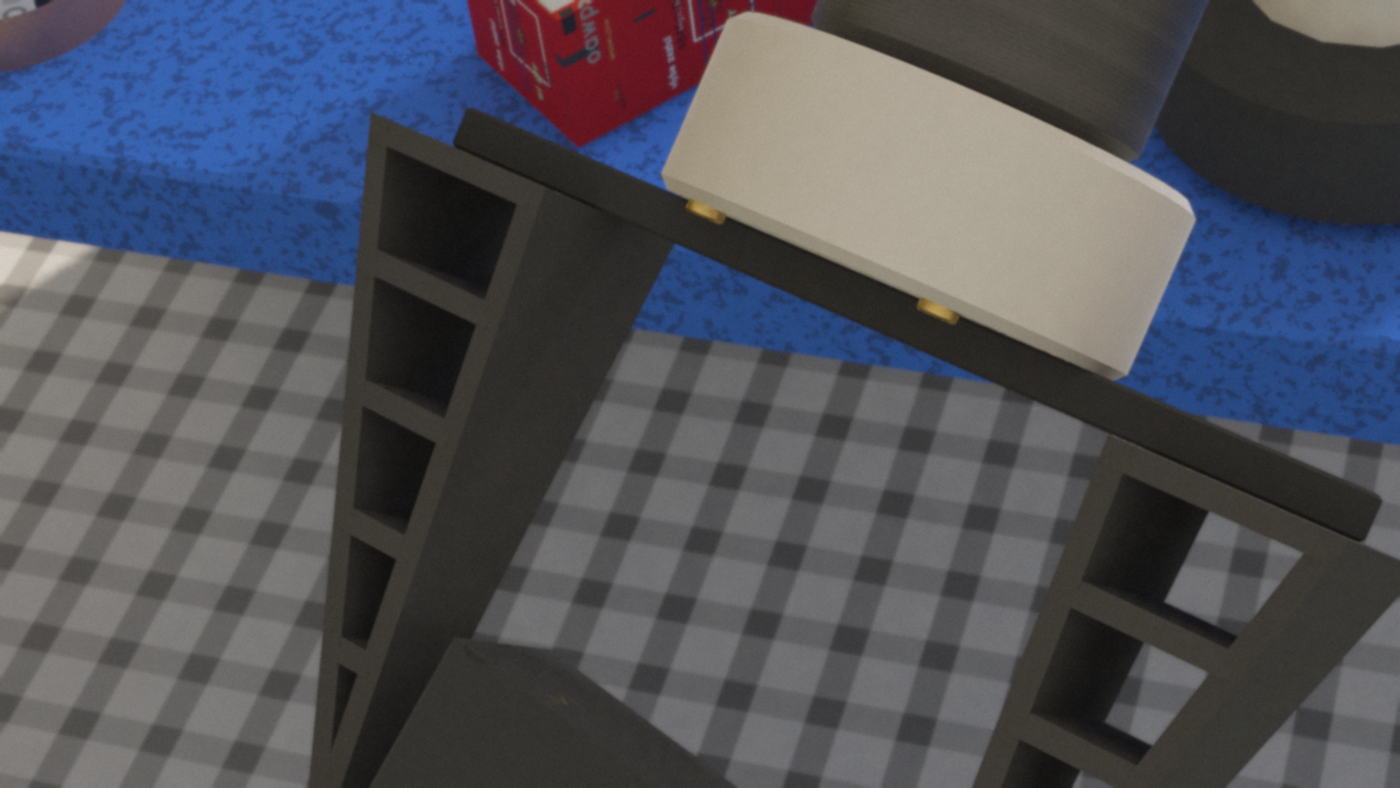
Quick one: depth of the spot at pixel [366, 721]?
(A) 14.2 in
(B) 53.8 in
(C) 7.3 in
(D) 27.6 in
-> A
Quick one: depth of the spot at pixel [1079, 619]?
(A) 35.4 in
(B) 20.9 in
(C) 12.3 in
-> C
Quick one: depth of the spot at pixel [666, 0]?
(A) 22.9 in
(B) 184.2 in
(C) 91.9 in
(D) 45.9 in
-> A
Quick one: depth of the spot at pixel [598, 620]?
(A) 60.8 in
(B) 37.6 in
-> A
Quick one: depth of the spot at pixel [58, 130]?
(A) 42.0 in
(B) 24.2 in
-> B
Quick one: depth of the spot at pixel [1385, 103]?
(A) 7.2 in
(B) 35.3 in
(C) 20.7 in
(D) 12.2 in
-> C
